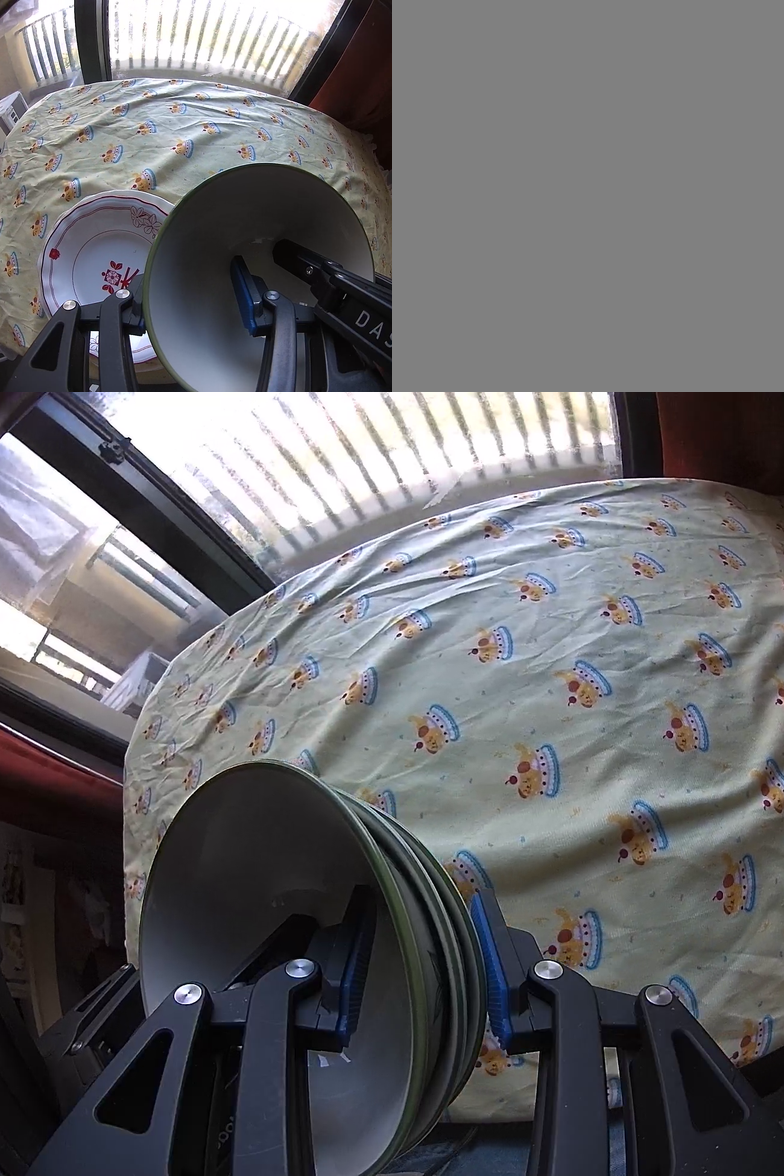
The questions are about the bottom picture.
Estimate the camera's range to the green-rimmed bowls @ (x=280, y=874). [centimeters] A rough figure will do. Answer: 14 cm, roughly.
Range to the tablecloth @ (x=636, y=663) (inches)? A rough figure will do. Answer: Looks like 9 in.
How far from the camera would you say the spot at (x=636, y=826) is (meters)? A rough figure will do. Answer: Approximately 0.19 m.
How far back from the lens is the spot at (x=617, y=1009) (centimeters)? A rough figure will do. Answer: Around 6 cm.
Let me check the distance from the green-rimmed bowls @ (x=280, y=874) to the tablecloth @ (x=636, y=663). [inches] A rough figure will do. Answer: The distance is about 11 in.
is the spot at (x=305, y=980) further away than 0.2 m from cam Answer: no
